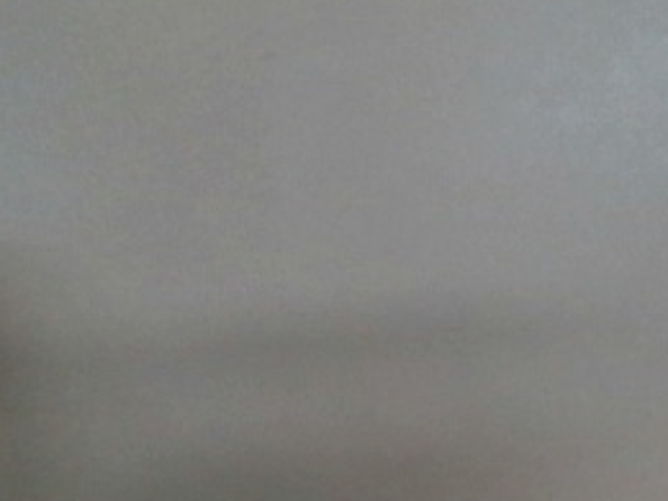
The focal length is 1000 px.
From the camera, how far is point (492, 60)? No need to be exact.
Its depth is about 56 cm.

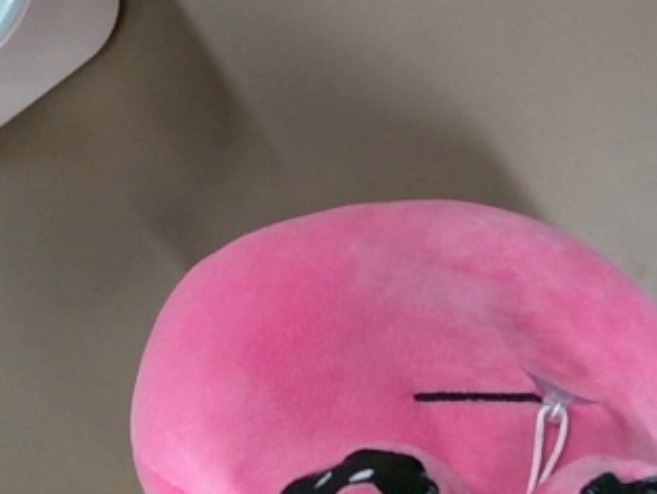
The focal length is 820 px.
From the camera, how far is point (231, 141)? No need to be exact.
Its depth is about 49 cm.

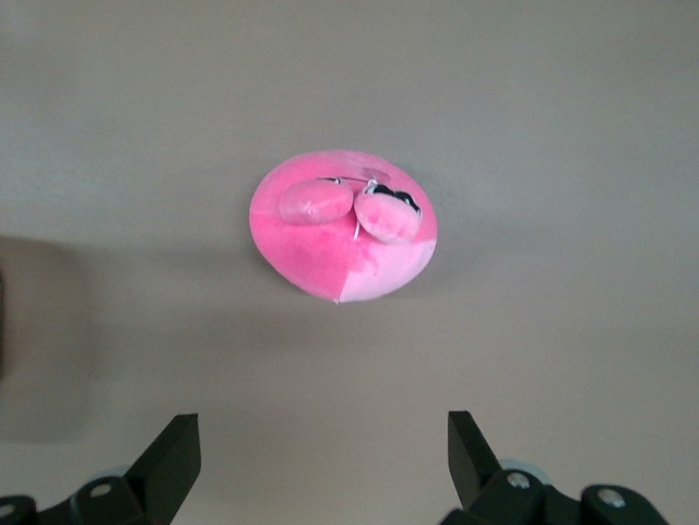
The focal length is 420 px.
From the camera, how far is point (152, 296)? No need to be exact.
Its depth is about 51 cm.

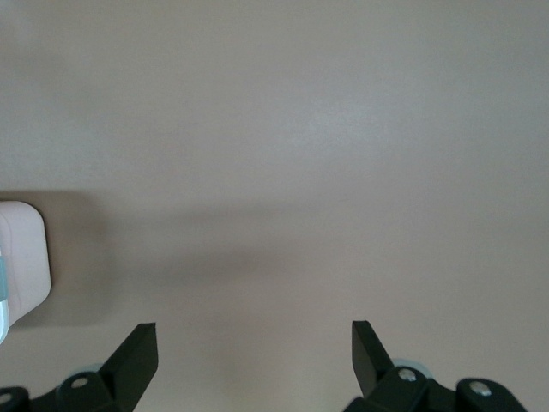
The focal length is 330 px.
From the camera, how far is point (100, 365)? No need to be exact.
Its depth is about 64 cm.

